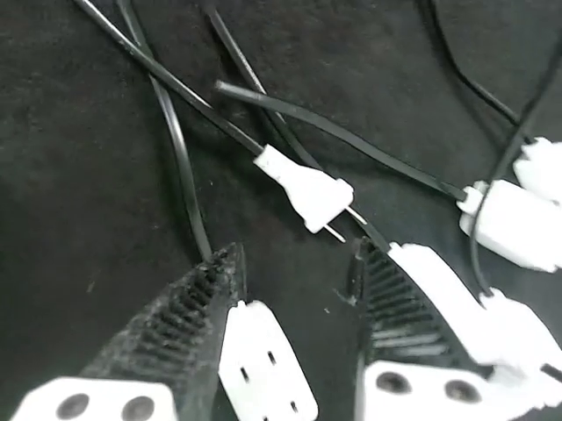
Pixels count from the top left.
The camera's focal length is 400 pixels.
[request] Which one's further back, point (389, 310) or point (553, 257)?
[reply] Point (553, 257) sits farther back.
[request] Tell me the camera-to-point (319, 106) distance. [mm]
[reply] About 179mm from the camera.
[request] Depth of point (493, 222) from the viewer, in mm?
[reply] The camera is 197mm from point (493, 222).
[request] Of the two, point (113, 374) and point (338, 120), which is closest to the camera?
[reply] It's point (113, 374).
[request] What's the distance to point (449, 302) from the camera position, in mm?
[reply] Point (449, 302) sits about 176mm away.
